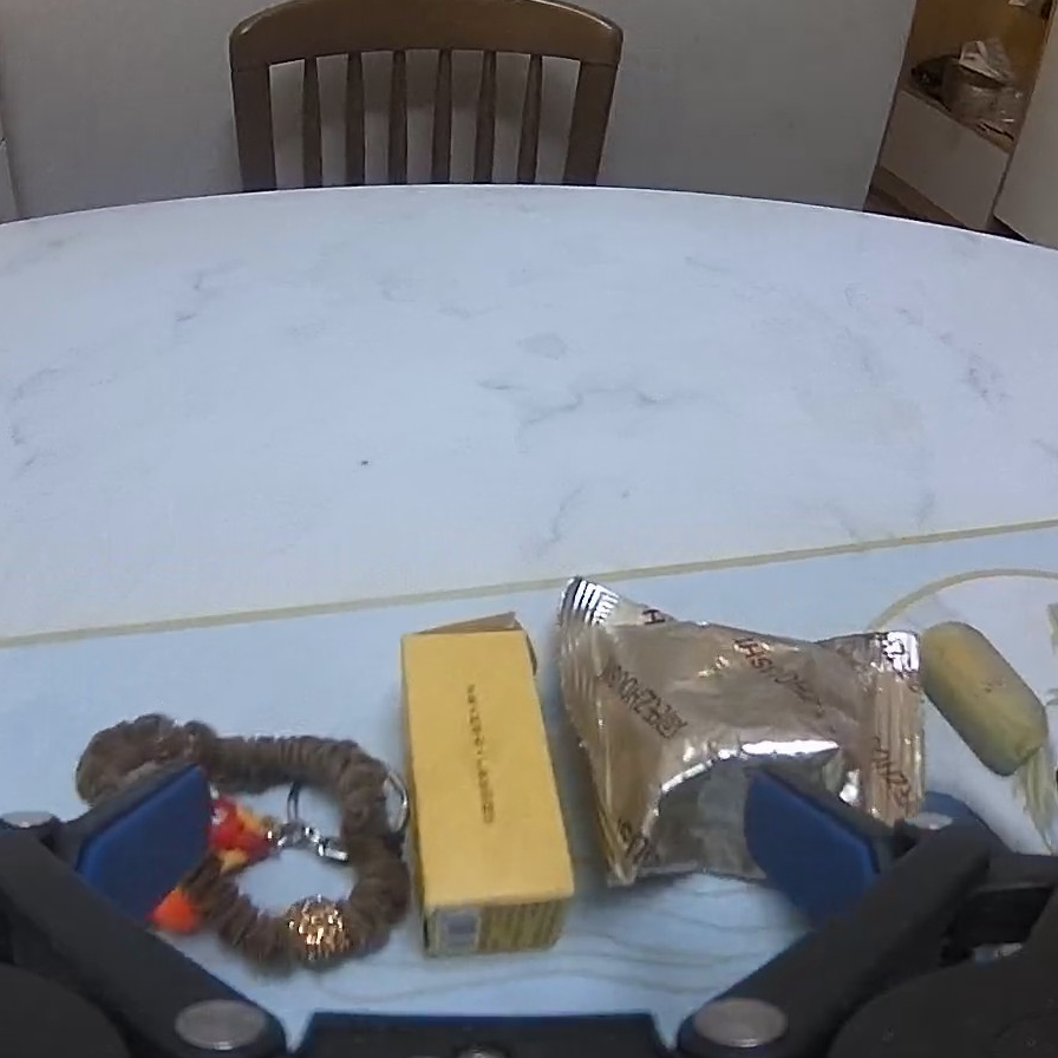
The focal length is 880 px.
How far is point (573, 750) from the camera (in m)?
0.23
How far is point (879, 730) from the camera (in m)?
0.20
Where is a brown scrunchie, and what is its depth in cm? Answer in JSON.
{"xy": [315, 929], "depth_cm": 17.5}
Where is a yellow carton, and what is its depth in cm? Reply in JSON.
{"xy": [487, 812], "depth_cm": 17.8}
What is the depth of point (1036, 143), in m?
2.01
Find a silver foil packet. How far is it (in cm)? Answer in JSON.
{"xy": [677, 711], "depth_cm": 19.1}
